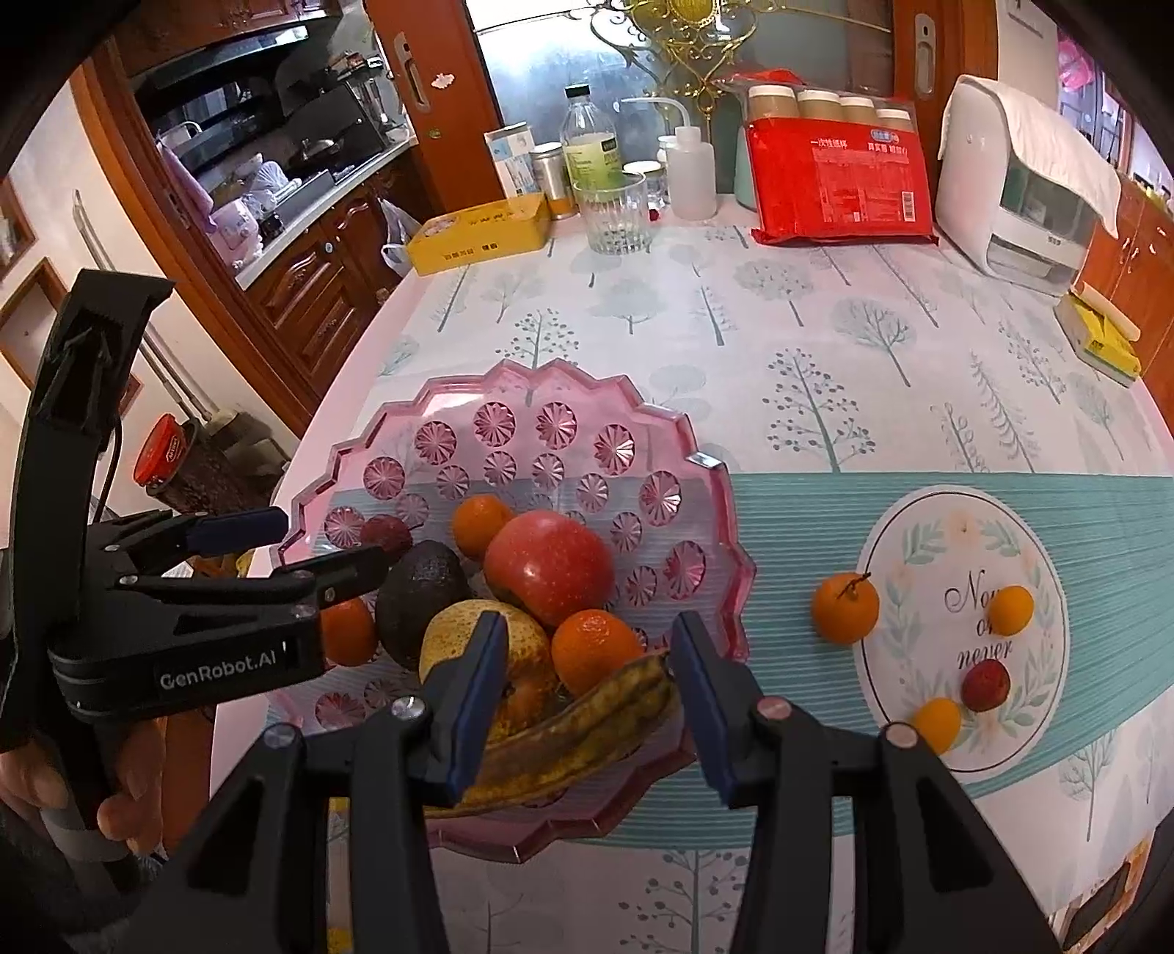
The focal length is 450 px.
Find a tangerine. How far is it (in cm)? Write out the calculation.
Pixel: (593, 643)
Edges: (555, 670), (623, 623)
Size in the image = sqrt((623 - 555)^2 + (670 - 623)^2) = 83 px
Actual size ≈ 3.6 cm
Depth = focal length * actual size / size in the image = 450 * 3.6 / 83 = 19.5 cm
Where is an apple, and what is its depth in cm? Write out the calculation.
Pixel: (548, 564)
Edges: (496, 535), (605, 600)
Size in the image = sqrt((605 - 496)^2 + (600 - 535)^2) = 127 px
Actual size ≈ 6.2 cm
Depth = focal length * actual size / size in the image = 450 * 6.2 / 127 = 22.0 cm
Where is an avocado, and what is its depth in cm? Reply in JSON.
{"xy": [425, 581], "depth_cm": 23.0}
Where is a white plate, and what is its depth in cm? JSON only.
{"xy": [947, 544], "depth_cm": 22.9}
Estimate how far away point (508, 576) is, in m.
0.208
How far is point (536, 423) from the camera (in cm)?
27.9
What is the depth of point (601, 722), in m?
0.144
